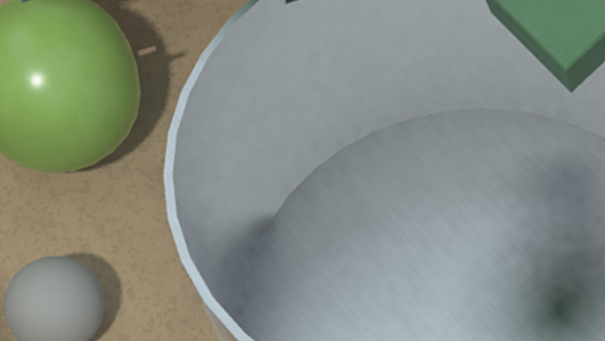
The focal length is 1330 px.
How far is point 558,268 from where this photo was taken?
527 mm

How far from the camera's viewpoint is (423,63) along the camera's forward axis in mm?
551

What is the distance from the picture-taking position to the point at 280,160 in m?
0.546

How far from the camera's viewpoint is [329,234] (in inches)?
21.70

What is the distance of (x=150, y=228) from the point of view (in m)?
0.574

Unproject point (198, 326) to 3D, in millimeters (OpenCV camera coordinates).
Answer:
(-43, 65, 550)

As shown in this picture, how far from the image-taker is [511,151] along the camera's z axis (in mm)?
561

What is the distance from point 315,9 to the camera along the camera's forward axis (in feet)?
1.655

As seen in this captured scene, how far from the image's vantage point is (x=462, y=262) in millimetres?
535

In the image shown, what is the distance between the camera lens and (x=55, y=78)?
529 millimetres
